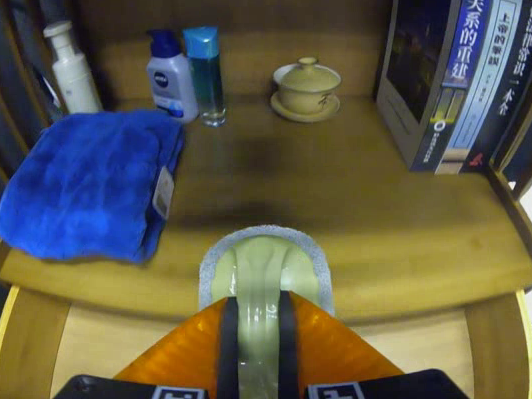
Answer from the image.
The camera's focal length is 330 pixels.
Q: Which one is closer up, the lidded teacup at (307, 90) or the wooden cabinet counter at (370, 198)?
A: The wooden cabinet counter.
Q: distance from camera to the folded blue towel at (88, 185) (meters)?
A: ~0.266 m.
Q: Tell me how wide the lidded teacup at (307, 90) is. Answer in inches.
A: ~3.0 in.
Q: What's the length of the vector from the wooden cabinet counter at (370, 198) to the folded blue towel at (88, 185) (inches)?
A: ~10.7 in.
